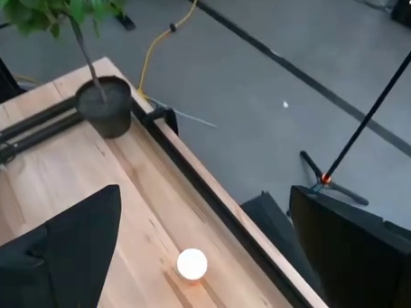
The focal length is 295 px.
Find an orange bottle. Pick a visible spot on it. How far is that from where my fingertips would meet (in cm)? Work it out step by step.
Where the fingertips would meet: pixel (211, 195), depth ≈ 10.9 cm
Orange bottle: pixel (192, 263), depth ≈ 44.0 cm
Ahead = object depth - fingertip depth = 44.0 - 10.9 = 33.1 cm
Right of the fingertips ≈ 0.5 cm
Down from the fingertips ≈ 15.9 cm
Straight-line distance = √(ahead² + right² + down²) = √(33.1² + 0.5² + 15.9²) = 36.7 cm
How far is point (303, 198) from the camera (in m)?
0.098
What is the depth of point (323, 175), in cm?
139.8
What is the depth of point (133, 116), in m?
0.707
